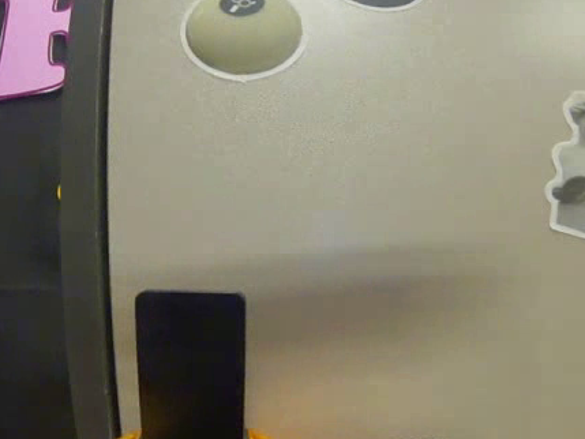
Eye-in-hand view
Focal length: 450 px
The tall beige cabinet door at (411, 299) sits 14.4cm from the camera.
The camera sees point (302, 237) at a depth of 14.4cm.
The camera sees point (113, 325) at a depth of 13.8cm.
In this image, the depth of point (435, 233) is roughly 14.5cm.
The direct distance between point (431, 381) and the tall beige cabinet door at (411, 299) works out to 3.6cm.
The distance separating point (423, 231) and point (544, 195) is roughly 5.4cm.
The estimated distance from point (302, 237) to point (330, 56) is 7.5cm.
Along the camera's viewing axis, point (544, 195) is 14.6cm out.
